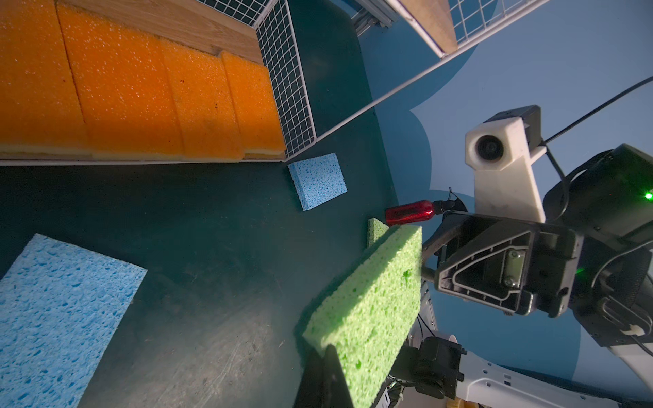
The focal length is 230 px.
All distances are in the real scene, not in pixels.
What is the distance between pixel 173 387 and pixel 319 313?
9.03 inches

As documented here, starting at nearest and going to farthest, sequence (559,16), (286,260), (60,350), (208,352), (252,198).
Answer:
(60,350) → (208,352) → (252,198) → (286,260) → (559,16)

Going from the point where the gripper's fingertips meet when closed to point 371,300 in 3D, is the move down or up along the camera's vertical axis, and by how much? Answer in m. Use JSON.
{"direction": "up", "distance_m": 0.018}

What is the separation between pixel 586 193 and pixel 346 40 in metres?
0.594

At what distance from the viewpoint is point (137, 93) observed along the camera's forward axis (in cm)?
21.2

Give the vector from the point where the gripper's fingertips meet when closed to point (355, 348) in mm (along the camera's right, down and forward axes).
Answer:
(16, -1, 7)

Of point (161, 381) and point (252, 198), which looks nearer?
point (161, 381)

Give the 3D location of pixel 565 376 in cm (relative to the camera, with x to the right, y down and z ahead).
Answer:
(62.9, 35.6, 58.5)

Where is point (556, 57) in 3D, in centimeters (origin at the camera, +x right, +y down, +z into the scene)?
(46.8, -31.7, 45.8)

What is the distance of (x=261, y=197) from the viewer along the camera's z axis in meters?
0.334

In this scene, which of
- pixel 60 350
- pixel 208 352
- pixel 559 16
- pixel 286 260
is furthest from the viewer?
pixel 559 16

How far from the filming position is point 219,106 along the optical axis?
267 mm

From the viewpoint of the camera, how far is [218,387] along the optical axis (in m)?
0.260

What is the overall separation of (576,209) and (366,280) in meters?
0.227

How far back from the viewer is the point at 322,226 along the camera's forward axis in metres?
0.422

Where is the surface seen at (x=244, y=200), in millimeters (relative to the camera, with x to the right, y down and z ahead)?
(-106, -34, 314)

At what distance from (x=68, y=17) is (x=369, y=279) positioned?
301 millimetres

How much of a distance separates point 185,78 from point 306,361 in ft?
0.943

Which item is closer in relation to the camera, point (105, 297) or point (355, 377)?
point (355, 377)

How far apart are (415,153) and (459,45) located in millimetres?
488

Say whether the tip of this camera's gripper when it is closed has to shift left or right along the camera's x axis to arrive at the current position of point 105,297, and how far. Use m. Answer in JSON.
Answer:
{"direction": "left", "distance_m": 0.184}

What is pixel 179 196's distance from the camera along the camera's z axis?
25.7 centimetres

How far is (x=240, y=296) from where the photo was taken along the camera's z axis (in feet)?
0.957

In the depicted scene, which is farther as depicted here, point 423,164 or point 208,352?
point 423,164

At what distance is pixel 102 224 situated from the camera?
20.9cm

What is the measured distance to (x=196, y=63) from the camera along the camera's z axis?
0.254m

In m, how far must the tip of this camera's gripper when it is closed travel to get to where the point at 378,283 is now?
0.044
